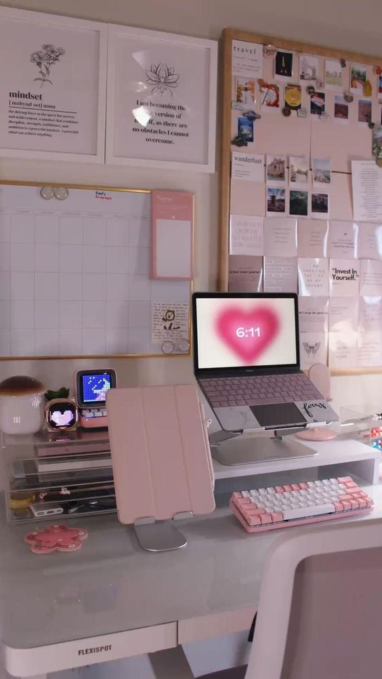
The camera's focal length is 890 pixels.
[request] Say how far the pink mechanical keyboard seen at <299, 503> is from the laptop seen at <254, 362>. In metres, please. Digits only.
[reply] 0.43
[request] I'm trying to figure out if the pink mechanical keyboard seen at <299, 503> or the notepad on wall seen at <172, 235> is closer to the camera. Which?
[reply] pink mechanical keyboard
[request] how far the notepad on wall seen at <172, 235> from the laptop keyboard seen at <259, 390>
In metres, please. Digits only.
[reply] 0.44
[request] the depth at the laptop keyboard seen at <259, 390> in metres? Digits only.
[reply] 2.14
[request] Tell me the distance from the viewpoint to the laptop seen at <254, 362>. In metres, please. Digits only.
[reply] 2.20
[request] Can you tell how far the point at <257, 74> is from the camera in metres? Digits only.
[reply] 2.28
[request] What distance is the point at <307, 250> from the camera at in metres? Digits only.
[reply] 2.36
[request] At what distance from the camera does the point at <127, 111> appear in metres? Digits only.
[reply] 2.17
